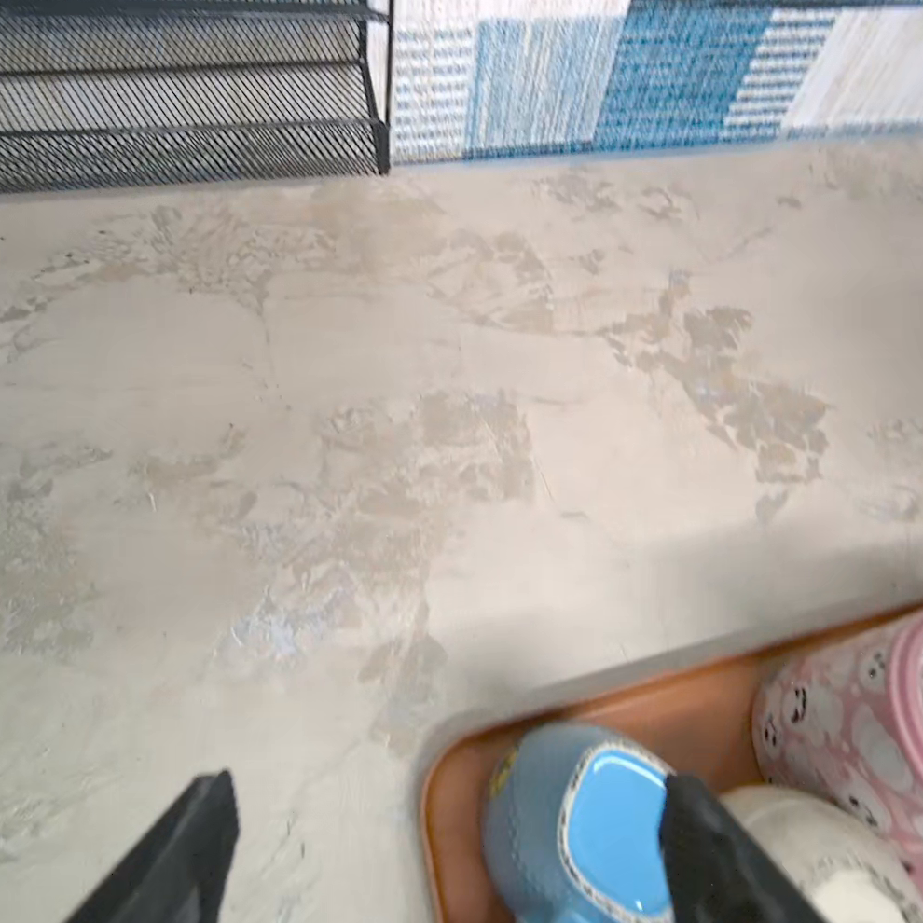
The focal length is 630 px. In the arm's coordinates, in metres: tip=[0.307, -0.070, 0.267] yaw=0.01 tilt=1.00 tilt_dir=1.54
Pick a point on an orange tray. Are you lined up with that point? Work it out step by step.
Orange tray: pixel (685, 710)
Where the gripper would land if lowered straight down: (406, 776)
Offset right in the image ≈ 0.151 m
Offset up in the image ≈ 0.027 m
Image right, in the arm's axes = (cos(yaw), sin(yaw)) = (cos(0.01), sin(0.01)) = (1.000, 0.010)
Image up, in the arm's axes = (-sin(yaw), cos(yaw)) = (-0.010, 1.000)
Move = offset right × image right + offset up × image up = 0.151 × (1.000, 0.010) + 0.027 × (-0.010, 1.000) = (0.151, 0.029) m
Target = tip + move = (0.307, -0.070) + (0.151, 0.029) = (0.458, -0.041) m
Length of the move = √(0.151² + 0.029²) = 0.154 m
Lined up (within 0.02 m)? 0.154 ≥ 0.02, so no
